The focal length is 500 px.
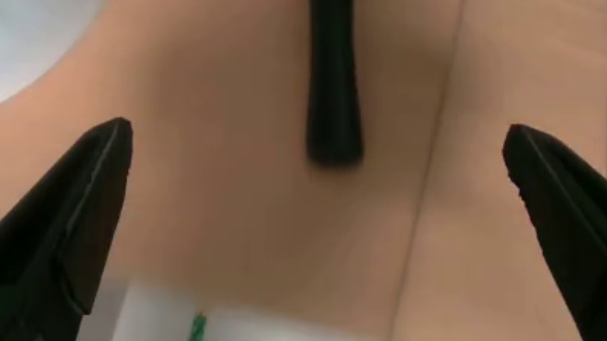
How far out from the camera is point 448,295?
20.3cm

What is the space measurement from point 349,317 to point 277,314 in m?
0.029

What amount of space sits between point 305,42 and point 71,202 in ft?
0.476

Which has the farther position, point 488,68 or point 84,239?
point 488,68

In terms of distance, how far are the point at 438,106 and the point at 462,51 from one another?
0.028 metres

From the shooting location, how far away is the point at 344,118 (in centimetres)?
20.0

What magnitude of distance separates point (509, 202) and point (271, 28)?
12.4cm

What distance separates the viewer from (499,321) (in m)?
0.204

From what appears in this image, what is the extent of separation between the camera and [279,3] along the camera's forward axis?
21.7cm

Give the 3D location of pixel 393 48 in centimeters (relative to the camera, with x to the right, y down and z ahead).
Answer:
(3.9, -5.4, 21.8)

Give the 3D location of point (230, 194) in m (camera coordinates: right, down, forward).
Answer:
(-0.030, 0.010, 0.204)

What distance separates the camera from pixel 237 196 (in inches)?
8.05

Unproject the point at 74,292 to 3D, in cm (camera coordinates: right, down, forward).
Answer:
(-4.1, 2.2, 8.9)

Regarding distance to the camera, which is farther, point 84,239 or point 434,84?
point 434,84

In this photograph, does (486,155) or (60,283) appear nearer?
(60,283)

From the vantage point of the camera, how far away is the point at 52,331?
8.2cm

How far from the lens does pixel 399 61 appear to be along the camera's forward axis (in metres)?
0.217

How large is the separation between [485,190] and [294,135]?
0.270ft

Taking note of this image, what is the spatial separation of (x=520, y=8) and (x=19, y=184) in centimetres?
23.0

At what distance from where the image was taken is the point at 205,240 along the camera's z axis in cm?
20.2

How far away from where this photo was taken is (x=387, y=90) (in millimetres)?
214
